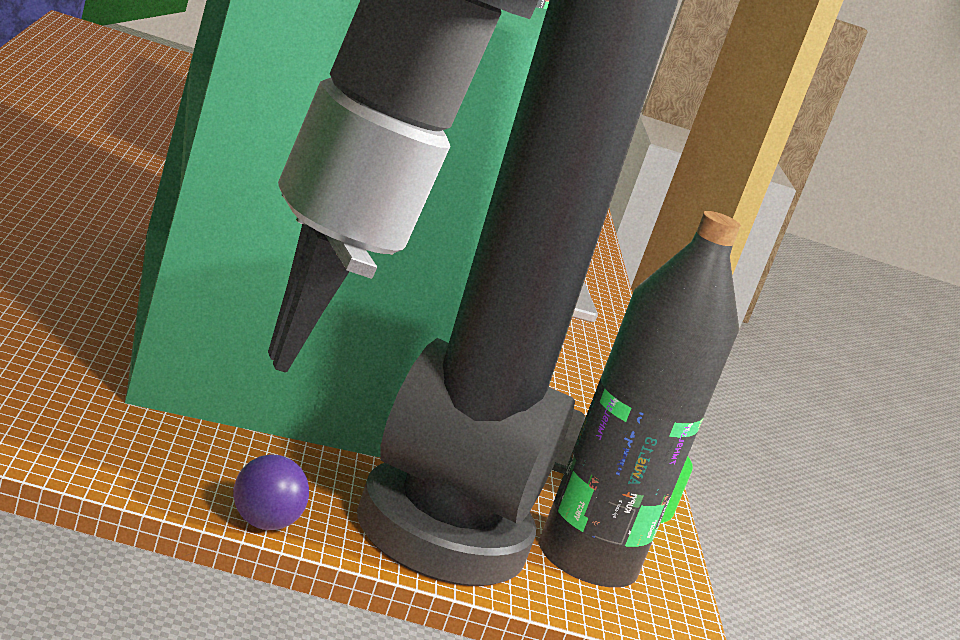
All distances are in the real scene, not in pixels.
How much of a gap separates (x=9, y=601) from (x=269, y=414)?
1269mm

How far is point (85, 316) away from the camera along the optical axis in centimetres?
143.8

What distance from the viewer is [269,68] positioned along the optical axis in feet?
3.983

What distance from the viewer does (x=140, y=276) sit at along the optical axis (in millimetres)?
1561

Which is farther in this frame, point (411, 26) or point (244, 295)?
point (244, 295)

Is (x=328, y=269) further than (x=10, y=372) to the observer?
No

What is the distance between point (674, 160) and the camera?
432.0 cm

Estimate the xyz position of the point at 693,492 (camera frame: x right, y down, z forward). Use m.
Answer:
(0.486, 0.393, 3.592)

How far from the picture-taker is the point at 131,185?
1.789 m

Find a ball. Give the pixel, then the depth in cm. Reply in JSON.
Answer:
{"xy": [271, 492], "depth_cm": 116.5}

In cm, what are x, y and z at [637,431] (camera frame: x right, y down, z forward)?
(12.3, 8.7, 123.1)

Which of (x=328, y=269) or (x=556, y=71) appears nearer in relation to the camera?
(x=328, y=269)

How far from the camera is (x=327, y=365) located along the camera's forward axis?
1323mm

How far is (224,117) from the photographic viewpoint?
1.225 meters

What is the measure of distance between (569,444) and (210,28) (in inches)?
21.48

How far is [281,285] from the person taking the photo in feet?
4.226

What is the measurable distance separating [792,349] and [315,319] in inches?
165.37

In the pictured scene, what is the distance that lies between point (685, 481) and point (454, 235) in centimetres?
32.3
